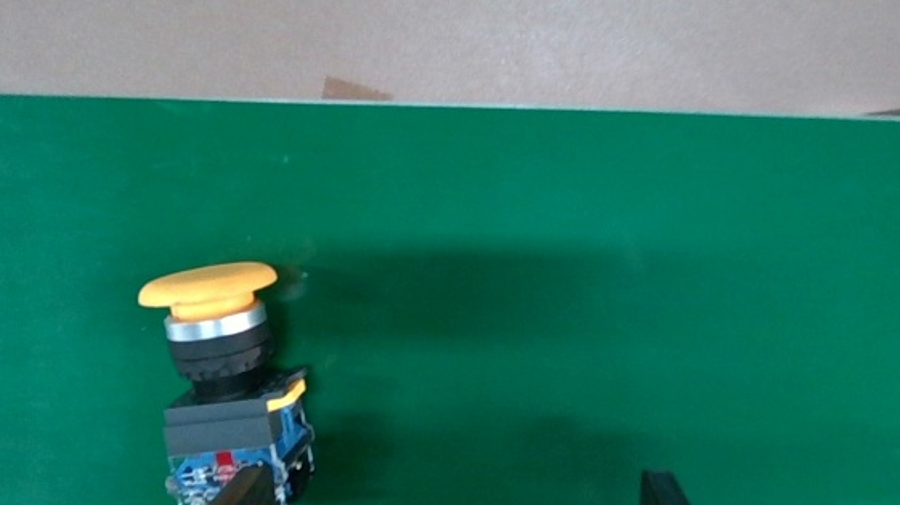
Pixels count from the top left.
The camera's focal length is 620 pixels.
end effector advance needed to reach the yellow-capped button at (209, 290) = 1in
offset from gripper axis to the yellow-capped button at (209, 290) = Left: 3in; up: 2in
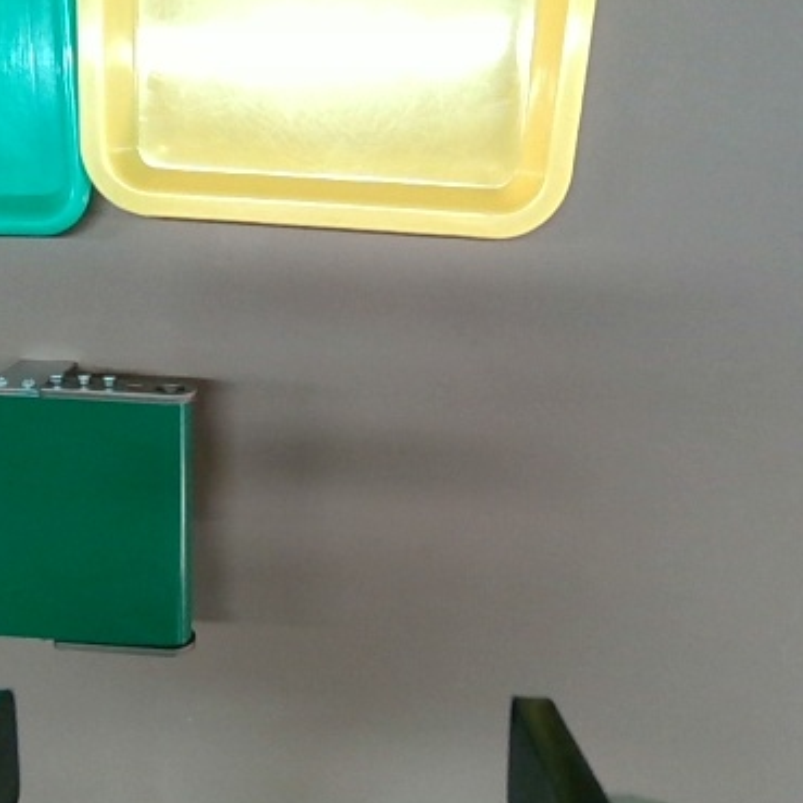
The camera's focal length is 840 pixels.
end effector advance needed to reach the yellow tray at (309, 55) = 13in
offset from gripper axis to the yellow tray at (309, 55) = Right: 0in; up: 9in
